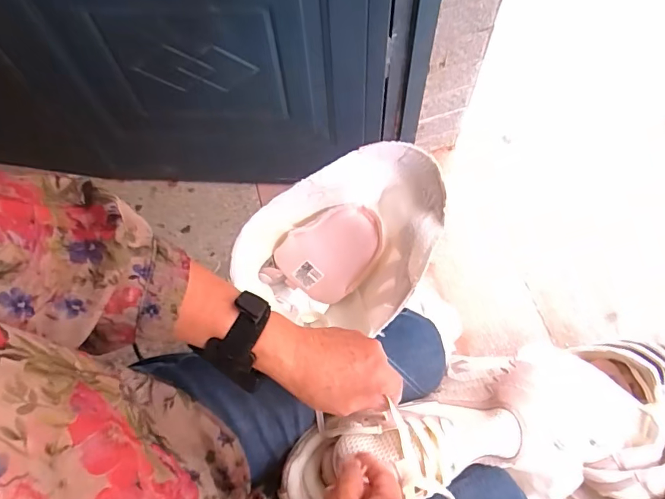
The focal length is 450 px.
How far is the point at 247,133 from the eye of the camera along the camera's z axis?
93.1 cm

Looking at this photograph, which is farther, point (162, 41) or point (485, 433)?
point (162, 41)

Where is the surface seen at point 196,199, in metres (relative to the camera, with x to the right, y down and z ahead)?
(-0.325, -0.118, 1.077)

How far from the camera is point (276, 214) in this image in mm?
421

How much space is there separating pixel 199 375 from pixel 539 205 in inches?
37.90

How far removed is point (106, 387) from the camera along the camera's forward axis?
267 millimetres

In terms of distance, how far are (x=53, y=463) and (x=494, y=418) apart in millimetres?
343

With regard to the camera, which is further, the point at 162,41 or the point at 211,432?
the point at 162,41

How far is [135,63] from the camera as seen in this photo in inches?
29.28

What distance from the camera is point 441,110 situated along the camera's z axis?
973 millimetres

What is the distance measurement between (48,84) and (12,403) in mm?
770

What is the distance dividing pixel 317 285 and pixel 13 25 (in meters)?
0.629

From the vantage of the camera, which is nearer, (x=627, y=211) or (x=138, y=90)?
(x=138, y=90)

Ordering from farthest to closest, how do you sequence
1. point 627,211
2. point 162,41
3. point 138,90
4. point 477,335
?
point 627,211, point 477,335, point 138,90, point 162,41

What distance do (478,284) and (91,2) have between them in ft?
2.777

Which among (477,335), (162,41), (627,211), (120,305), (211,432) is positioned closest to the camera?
(120,305)

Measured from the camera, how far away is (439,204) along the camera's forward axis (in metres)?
0.381

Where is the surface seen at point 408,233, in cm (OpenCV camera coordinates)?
(6.6, -1.4, 39.1)

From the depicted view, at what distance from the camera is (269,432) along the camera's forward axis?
0.424 m

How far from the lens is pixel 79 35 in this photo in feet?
2.271

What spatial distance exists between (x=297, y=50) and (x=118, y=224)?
1.881ft

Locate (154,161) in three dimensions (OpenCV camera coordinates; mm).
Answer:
(-404, -198, 1021)

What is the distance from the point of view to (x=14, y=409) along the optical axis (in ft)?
0.648
